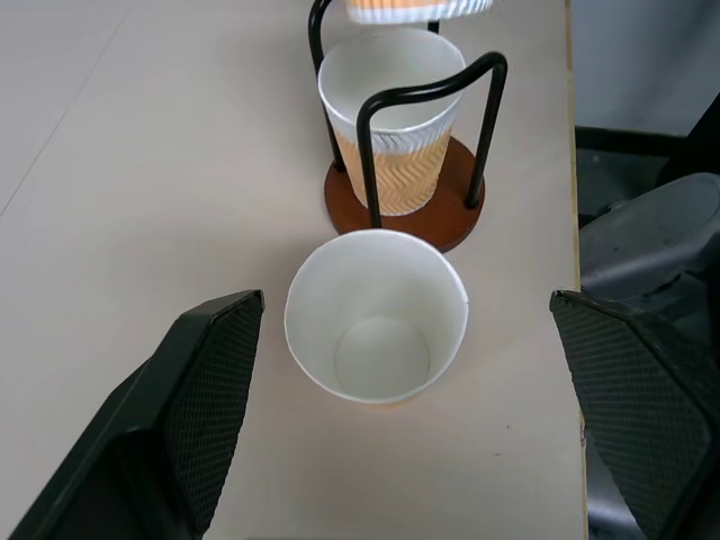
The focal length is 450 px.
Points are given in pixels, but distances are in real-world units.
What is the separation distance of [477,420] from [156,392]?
0.209 m

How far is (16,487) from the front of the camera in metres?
0.251

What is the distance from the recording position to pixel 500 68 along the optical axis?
18.1 centimetres

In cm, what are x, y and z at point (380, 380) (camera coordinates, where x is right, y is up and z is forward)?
(1.2, -6.1, 25.0)

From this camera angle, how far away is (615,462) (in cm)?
7.9

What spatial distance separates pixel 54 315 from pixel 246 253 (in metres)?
0.134

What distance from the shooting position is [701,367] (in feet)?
0.216

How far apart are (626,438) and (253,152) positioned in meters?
0.307

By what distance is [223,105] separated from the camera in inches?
13.90

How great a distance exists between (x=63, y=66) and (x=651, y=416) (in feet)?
1.628

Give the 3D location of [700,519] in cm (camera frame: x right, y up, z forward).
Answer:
(4.8, -3.5, 6.2)

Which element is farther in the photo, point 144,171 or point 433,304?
point 144,171

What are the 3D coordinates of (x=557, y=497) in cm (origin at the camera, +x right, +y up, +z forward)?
(10.0, -11.4, 22.2)

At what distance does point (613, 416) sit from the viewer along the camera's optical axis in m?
0.080

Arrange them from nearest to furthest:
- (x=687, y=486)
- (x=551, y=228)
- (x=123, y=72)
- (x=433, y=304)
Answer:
(x=687, y=486), (x=433, y=304), (x=551, y=228), (x=123, y=72)

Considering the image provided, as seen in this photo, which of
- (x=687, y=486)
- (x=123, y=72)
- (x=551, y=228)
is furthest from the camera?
(x=123, y=72)

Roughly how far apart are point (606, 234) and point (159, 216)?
451mm

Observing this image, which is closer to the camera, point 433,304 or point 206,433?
point 206,433

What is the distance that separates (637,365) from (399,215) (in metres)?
0.217

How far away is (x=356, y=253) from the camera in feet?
0.666

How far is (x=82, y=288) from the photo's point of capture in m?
0.298

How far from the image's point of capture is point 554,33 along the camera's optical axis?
352 mm

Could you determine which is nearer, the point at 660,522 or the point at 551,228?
the point at 660,522
